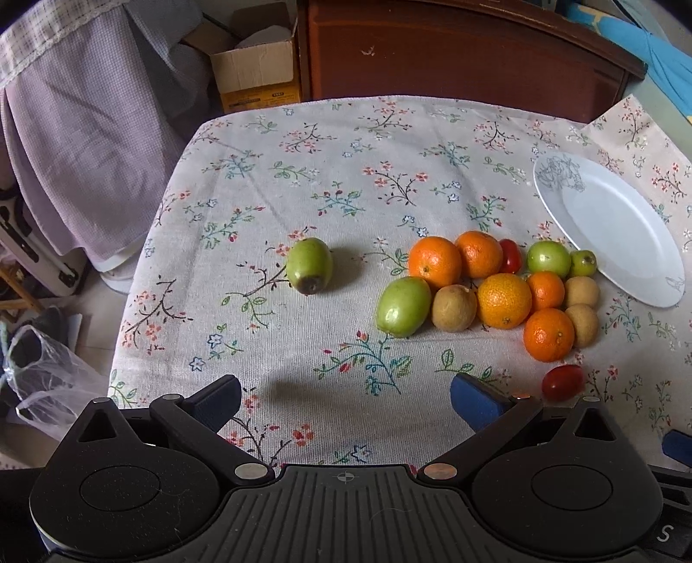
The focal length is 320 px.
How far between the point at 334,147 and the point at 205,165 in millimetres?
124

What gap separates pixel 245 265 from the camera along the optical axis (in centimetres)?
20.8

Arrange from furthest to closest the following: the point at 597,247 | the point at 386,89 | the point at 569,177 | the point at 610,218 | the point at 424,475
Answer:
the point at 386,89 > the point at 569,177 > the point at 610,218 > the point at 597,247 > the point at 424,475

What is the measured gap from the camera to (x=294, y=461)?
0.468ft

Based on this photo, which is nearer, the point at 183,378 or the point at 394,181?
the point at 183,378

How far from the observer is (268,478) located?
0.197 ft

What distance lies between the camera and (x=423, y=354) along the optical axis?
17.4 centimetres

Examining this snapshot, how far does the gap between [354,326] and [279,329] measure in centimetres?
4.3

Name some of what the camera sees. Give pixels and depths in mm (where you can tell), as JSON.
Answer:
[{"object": "cardboard box", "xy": [255, 74], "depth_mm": 381}, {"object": "bare white plate", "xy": [614, 225], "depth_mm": 235}, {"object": "plastic bag", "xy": [39, 381]}, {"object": "red tomato", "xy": [562, 382], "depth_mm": 148}, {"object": "brown wooden cabinet", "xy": [454, 56], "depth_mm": 276}]

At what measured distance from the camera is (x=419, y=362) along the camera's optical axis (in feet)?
0.564

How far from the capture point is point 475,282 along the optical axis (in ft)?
0.658

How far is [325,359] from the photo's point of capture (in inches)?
6.76

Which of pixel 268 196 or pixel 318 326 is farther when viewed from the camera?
pixel 268 196

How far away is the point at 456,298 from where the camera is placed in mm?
167

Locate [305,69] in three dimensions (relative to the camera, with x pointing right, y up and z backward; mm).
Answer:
(-46, 260, -297)

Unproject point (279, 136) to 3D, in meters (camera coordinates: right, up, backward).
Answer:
(-0.069, 0.166, -0.296)

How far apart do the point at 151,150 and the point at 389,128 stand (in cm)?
34.3

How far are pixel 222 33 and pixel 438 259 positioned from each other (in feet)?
2.140
